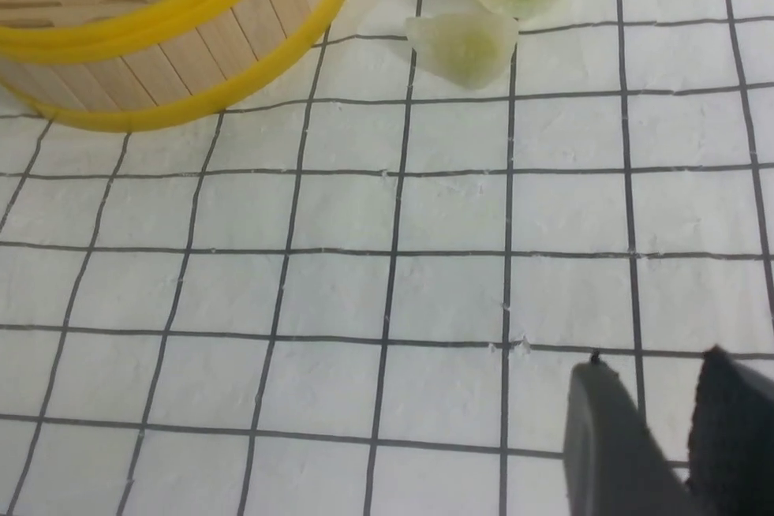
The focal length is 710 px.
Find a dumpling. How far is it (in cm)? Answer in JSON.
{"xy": [463, 43], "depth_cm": 33.1}
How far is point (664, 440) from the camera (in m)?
0.248
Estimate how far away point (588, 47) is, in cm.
33.1
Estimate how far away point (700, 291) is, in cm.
26.9
